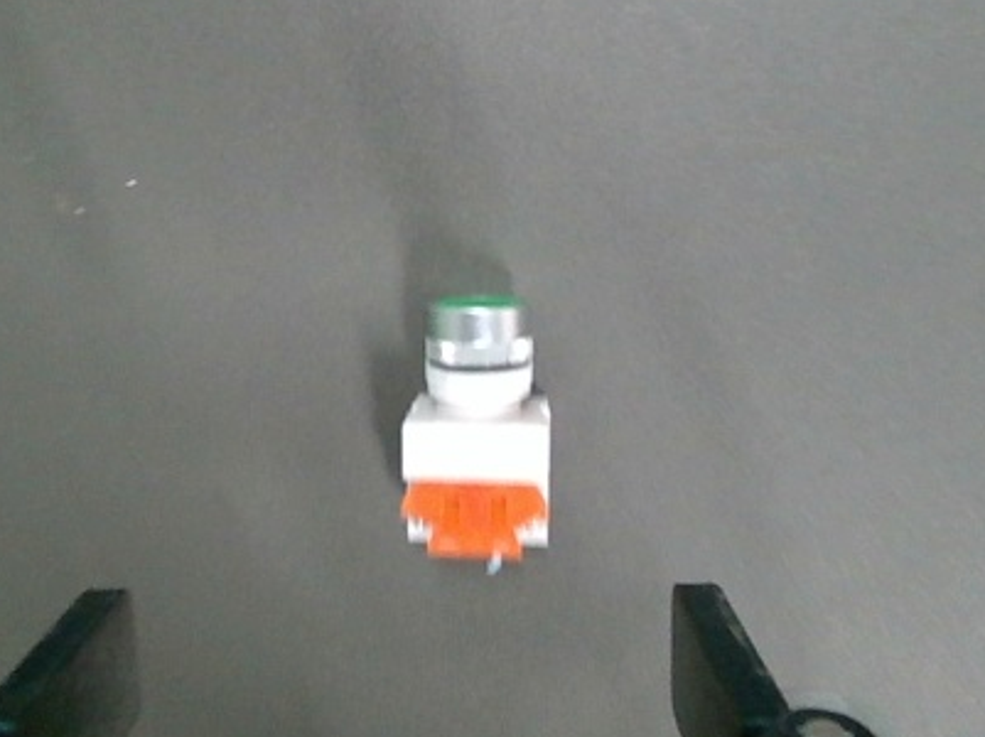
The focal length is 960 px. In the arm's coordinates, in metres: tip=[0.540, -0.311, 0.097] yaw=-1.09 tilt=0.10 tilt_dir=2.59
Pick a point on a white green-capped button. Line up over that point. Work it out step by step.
White green-capped button: pixel (477, 421)
Going straight down, the gripper lands at: (450, 499)
Gap right in the picture: about 0.007 m
Gap up in the picture: about 0.020 m
Picture right, in the arm's axes = (cos(yaw), sin(yaw)) = (cos(-1.09), sin(-1.09)) = (0.462, -0.887)
Picture up, in the arm's axes = (-sin(yaw), cos(yaw)) = (0.887, 0.462)
Move = gap right * picture right + gap up * picture up = 0.007 * (0.462, -0.887) + 0.020 * (0.887, 0.462) = (0.021, 0.003) m
Target = tip + move = (0.540, -0.311) + (0.021, 0.003) = (0.561, -0.308) m
Length of the move = sqrt(0.021^2 + 0.003^2) = 0.021 m
Already lined up (within 0.02 m)? 0.021 >= 0.02, so no
